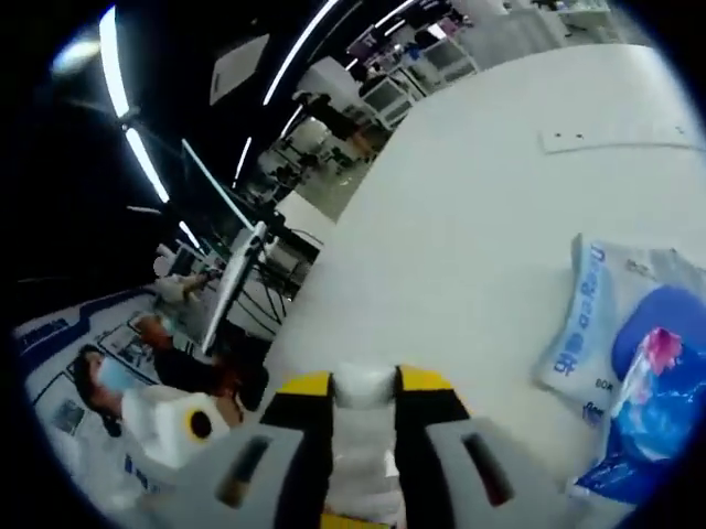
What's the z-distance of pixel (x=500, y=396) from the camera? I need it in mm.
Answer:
127
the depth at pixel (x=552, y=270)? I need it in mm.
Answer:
144
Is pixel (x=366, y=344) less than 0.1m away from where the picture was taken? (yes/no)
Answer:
No
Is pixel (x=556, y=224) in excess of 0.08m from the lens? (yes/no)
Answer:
Yes
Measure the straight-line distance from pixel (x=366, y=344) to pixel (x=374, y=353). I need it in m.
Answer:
0.019
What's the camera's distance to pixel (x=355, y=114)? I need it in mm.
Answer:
3099
